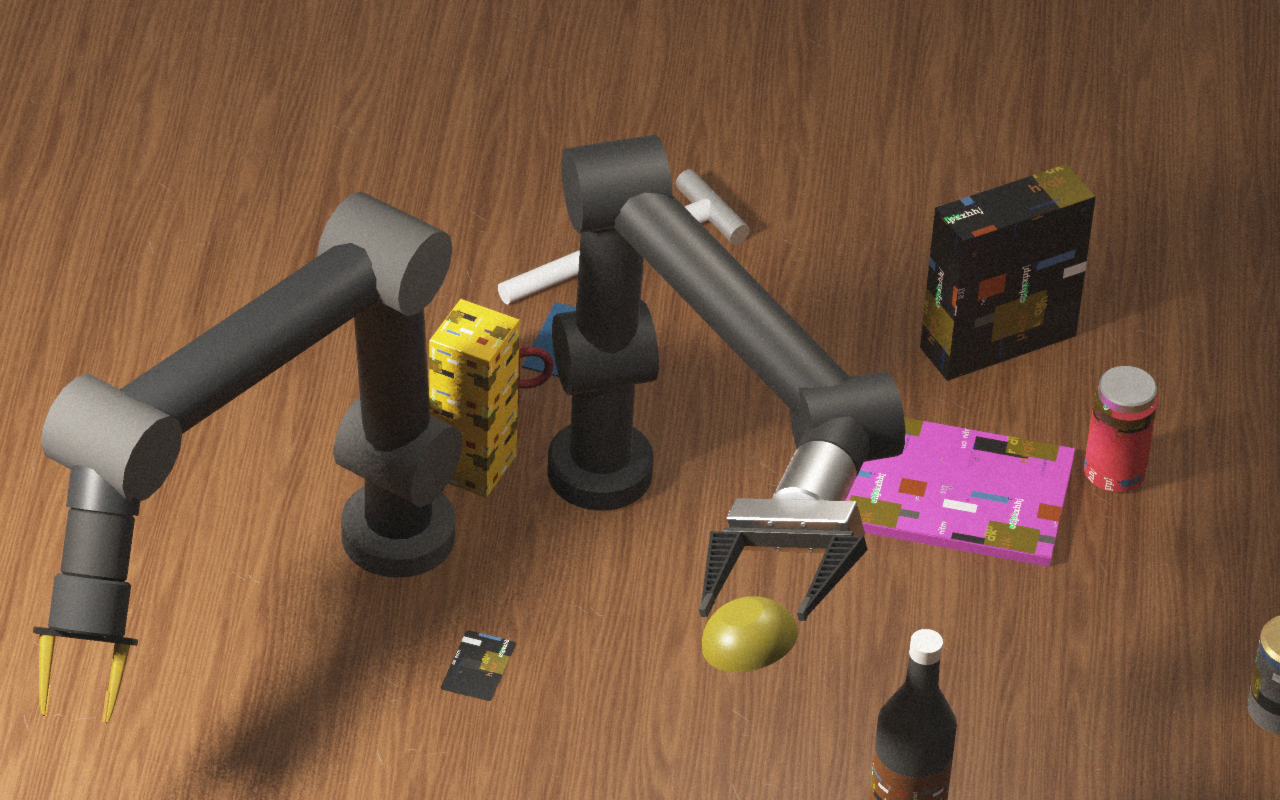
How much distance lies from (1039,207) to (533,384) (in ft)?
1.889

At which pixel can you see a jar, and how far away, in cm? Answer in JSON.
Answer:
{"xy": [1121, 429], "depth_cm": 475.1}

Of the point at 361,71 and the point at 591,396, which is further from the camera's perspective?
the point at 361,71

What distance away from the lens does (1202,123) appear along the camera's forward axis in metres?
5.264

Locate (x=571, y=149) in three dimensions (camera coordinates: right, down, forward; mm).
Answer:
(-68, -248, 4482)

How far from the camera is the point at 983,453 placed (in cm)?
483.9

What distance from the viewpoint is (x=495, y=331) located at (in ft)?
15.342

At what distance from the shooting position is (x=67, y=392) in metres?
4.275

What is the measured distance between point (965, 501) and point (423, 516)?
0.578m

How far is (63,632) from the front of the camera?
427.5 centimetres

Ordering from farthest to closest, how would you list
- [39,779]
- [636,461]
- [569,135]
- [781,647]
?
[569,135] → [636,461] → [39,779] → [781,647]

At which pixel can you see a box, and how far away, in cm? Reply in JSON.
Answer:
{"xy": [477, 391], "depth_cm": 468.2}

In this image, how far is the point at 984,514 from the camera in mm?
4773

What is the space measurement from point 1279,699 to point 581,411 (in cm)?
78.0

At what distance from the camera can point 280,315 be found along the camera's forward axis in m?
4.345

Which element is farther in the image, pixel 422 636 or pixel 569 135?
pixel 569 135

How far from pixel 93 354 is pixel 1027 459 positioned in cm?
101.9

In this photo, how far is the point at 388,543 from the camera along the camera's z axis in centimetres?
468.3

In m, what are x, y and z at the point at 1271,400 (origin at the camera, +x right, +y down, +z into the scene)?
(0.689, 0.001, 4.934)
